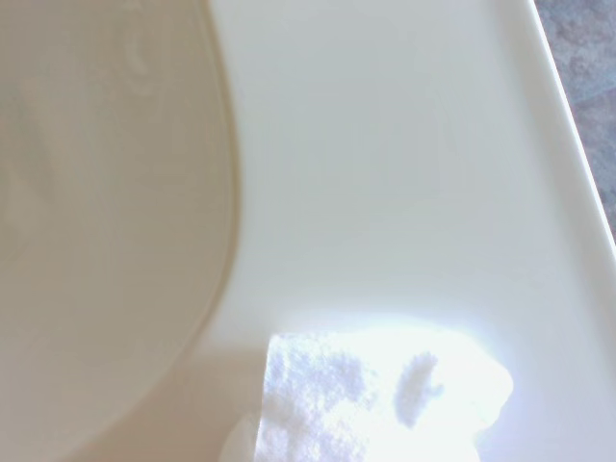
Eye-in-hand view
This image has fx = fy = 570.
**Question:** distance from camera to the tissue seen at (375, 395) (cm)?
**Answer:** 20.8 cm

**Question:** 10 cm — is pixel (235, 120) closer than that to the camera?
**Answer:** no

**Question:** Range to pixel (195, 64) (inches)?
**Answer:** 9.0 in

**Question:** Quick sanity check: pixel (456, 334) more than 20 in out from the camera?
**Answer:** no

